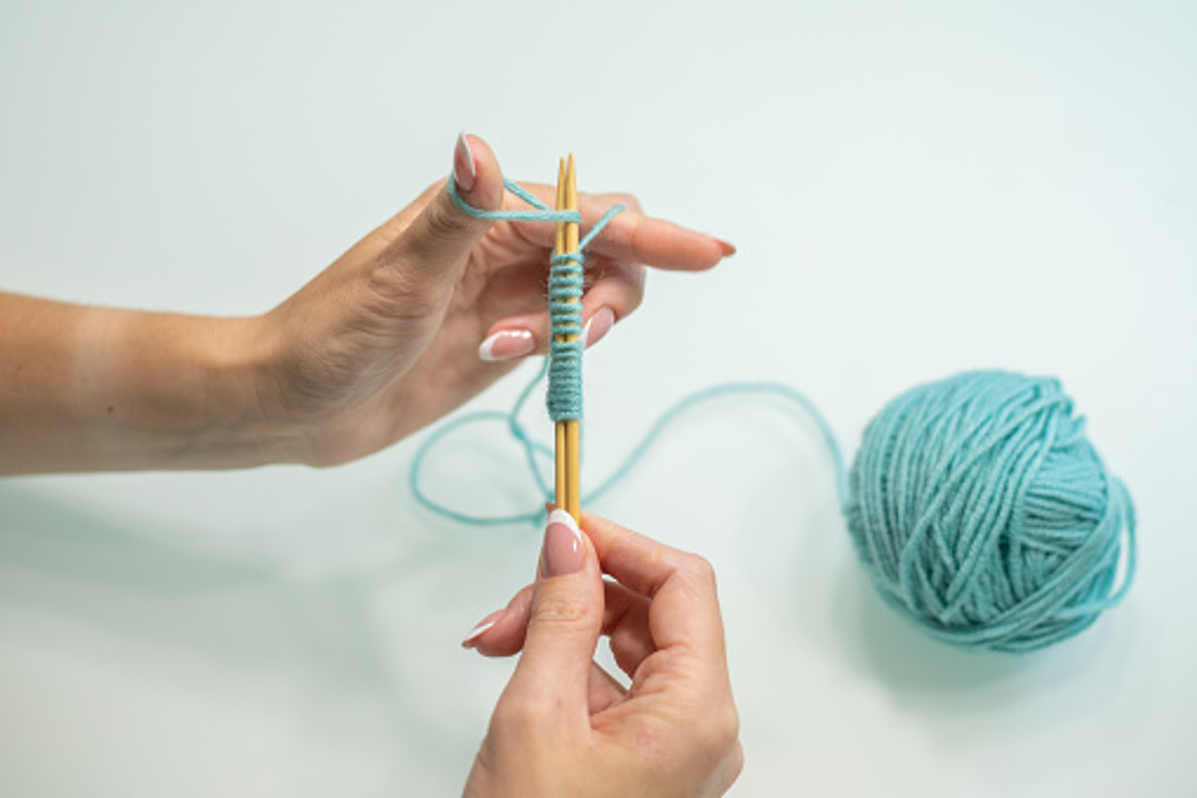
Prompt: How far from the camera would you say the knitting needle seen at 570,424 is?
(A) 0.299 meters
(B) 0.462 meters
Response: B

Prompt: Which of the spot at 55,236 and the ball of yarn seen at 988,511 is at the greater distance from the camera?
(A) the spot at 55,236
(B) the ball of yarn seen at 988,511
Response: A

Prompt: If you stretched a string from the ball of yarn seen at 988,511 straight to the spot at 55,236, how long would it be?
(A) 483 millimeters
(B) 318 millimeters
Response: A

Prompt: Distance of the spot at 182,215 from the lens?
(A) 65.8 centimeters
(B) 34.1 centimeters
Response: A

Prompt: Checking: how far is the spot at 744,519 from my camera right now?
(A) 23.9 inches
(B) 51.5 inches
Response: A

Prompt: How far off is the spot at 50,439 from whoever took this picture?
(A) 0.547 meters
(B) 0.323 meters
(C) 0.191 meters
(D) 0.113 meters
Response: A

